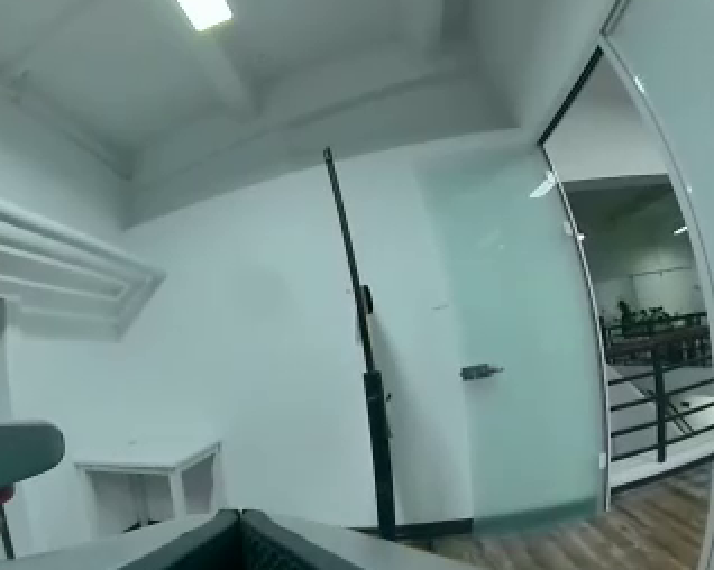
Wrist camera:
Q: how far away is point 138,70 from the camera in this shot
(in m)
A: 1.932 meters
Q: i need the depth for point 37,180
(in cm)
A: 155.7 centimeters
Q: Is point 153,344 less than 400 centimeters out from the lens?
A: yes
